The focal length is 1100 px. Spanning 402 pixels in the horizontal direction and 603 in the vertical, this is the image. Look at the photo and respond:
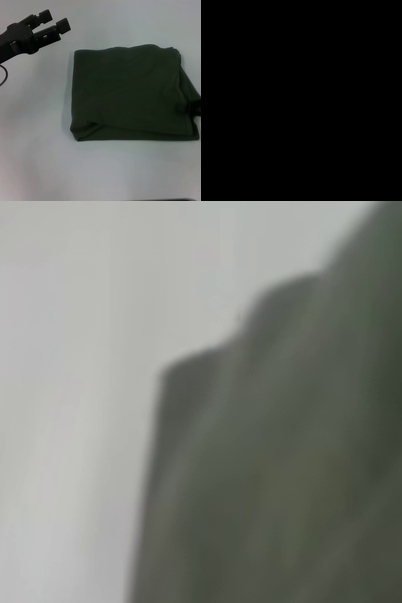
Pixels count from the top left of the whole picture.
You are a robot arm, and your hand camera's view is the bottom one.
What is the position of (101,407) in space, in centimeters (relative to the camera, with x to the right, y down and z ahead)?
(-4.7, 0.3, 51.8)

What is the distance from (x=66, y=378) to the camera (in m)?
0.566

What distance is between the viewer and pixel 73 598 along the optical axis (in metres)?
0.496

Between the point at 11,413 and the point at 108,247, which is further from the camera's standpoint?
the point at 11,413

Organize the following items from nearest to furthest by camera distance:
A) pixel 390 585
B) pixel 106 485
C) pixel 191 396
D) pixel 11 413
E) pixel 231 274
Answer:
1. pixel 390 585
2. pixel 191 396
3. pixel 231 274
4. pixel 106 485
5. pixel 11 413

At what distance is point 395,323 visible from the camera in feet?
0.768

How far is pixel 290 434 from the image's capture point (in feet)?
0.862

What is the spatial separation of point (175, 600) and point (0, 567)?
315mm

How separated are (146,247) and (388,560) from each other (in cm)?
31.1

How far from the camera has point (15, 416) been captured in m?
0.627

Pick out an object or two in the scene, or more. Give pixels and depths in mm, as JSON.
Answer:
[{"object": "table", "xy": [39, 304], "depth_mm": 631}]

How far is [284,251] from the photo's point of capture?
0.400 metres

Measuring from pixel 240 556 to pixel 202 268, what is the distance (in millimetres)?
203

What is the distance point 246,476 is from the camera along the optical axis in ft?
0.912

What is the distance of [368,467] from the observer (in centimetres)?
23.5

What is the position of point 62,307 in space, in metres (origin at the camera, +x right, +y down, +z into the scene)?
(-0.074, -0.051, 0.595)

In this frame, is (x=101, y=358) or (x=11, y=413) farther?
(x=11, y=413)

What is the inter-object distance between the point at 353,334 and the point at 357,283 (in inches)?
0.44
